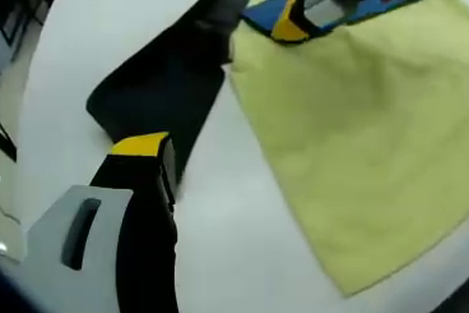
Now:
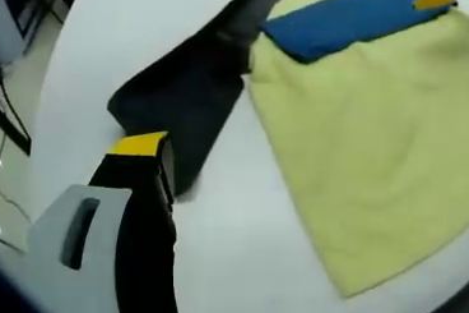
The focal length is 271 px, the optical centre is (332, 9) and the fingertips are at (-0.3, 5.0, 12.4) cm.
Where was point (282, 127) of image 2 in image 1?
[267, 117]
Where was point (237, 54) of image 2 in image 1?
[217, 42]
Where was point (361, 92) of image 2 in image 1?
[347, 78]
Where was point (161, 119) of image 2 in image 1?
[142, 114]
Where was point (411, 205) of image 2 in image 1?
[406, 196]
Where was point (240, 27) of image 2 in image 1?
[219, 15]
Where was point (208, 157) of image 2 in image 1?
[192, 152]
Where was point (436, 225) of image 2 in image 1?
[433, 217]
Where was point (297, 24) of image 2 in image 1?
[279, 10]
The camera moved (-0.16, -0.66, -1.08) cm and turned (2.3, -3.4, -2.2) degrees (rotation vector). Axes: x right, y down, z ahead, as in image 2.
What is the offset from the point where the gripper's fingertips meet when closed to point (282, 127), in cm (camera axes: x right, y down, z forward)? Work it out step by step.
Same point in image 1: (267, 117)
Lens distortion: too large to triangulate
Depth: about 22.5 cm
Right of the camera: about -4.5 cm
Down from the camera: about 10.6 cm
From the fingertips = (right, down, depth) - fingertips = (-4.5, 10.6, 22.5) - (-0.3, 5.0, 12.4) = (-4.2, 5.6, 10.1) cm
Between the fingers? no
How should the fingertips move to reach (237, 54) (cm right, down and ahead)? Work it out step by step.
Same point in image 1: (217, 42)
Lens distortion: small
Without the rotation = (217, 42) rotated by (-2.3, 3.4, 2.2) degrees = (234, 48)
Shift in y = 48 - 54 = -6 px, too small to triangulate
Depth: about 27.9 cm
Right of the camera: about -10.2 cm
Down from the camera: about 4.9 cm
From the fingertips = (right, down, depth) - fingertips = (-10.2, 4.9, 27.9) - (-0.3, 5.0, 12.4) = (-9.9, -0.1, 15.5) cm
Between the fingers? no
